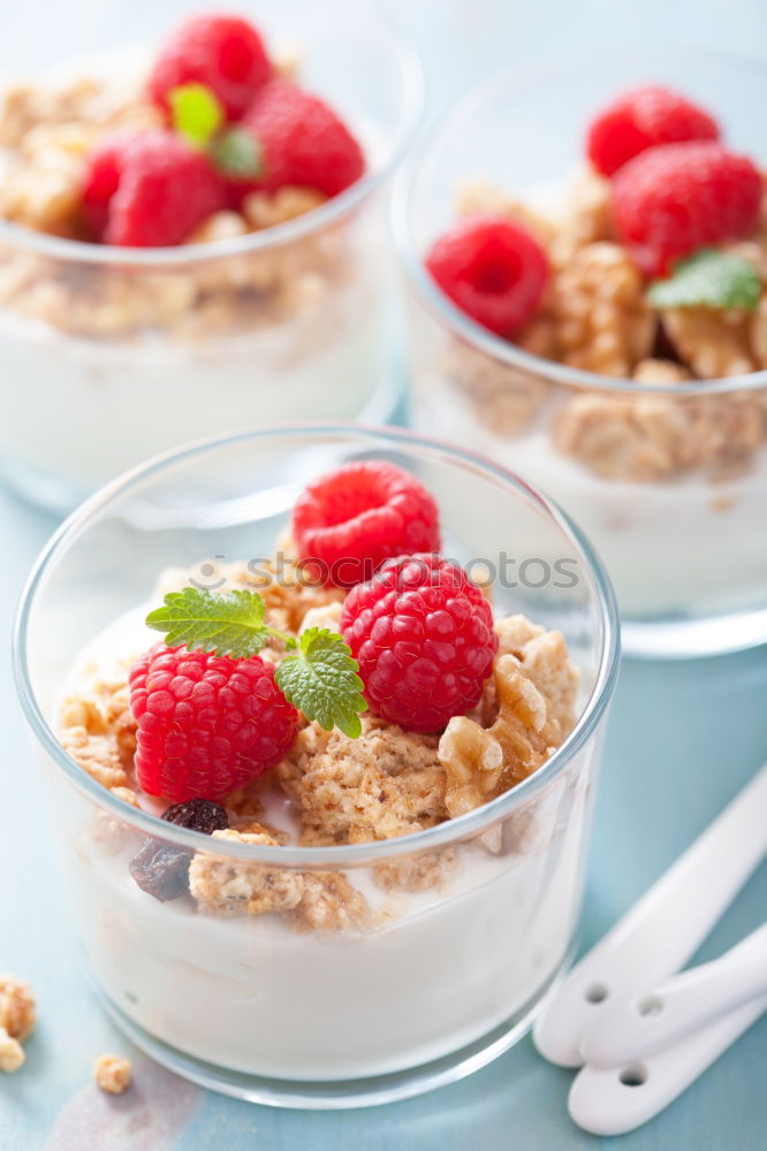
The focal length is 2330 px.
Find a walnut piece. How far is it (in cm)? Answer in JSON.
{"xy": [496, 742], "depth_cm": 31.5}
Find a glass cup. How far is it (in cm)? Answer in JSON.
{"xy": [411, 940], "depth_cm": 31.0}
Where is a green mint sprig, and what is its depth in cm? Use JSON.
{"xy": [245, 638], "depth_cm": 32.4}
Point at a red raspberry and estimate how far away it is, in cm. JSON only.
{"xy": [419, 642], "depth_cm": 31.6}
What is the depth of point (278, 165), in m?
0.426
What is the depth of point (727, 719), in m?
0.392
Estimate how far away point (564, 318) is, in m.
0.406
